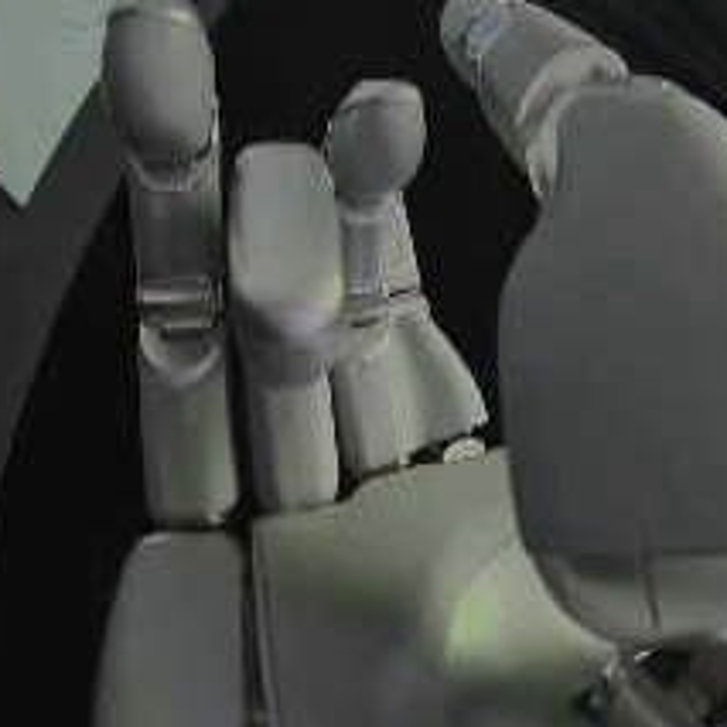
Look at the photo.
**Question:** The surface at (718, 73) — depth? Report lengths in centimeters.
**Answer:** About 86.5 centimeters from the camera.

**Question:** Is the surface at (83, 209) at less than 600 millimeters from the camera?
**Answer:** Yes

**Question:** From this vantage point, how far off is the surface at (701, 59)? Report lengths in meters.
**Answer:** Maybe 0.862 meters.

